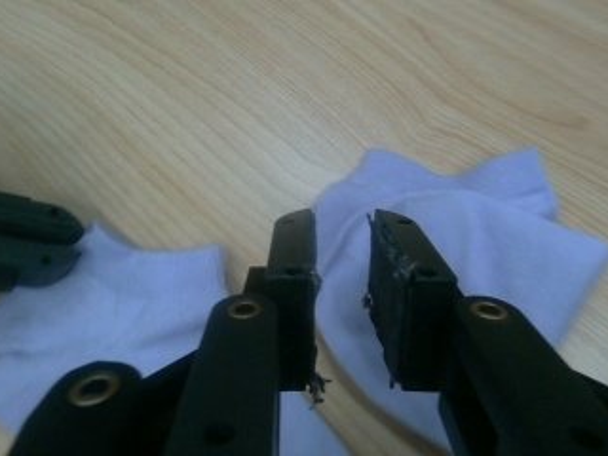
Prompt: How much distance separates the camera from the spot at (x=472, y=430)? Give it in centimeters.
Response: 6.4 cm

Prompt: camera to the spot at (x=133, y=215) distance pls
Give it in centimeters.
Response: 17.2 cm

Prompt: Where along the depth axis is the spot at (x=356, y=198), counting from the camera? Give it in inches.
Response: 6.3 in

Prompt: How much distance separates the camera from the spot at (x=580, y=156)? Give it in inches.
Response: 6.9 in

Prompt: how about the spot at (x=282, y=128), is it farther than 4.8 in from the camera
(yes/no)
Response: yes

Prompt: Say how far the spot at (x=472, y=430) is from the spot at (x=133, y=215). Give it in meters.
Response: 0.150 m

